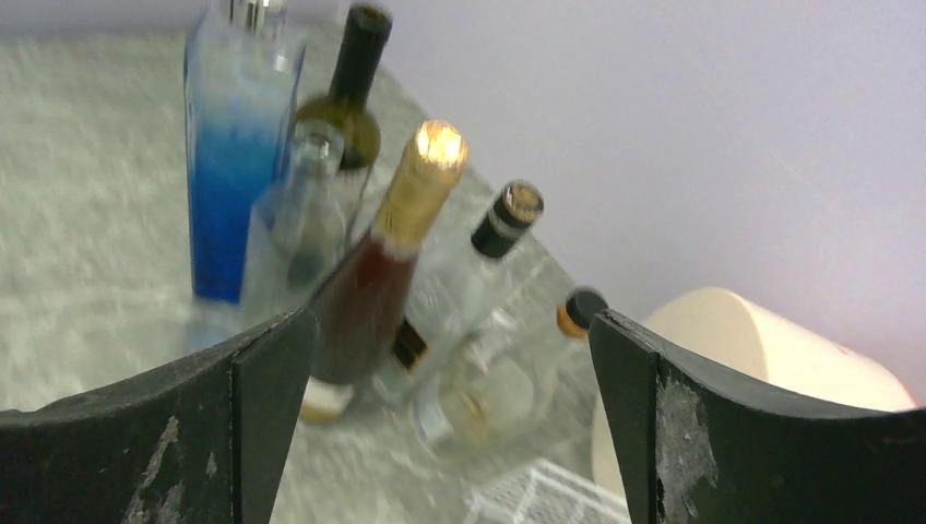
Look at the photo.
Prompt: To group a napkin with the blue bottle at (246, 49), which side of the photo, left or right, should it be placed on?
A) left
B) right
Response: A)

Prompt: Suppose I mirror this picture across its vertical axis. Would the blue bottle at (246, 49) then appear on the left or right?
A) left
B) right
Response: B)

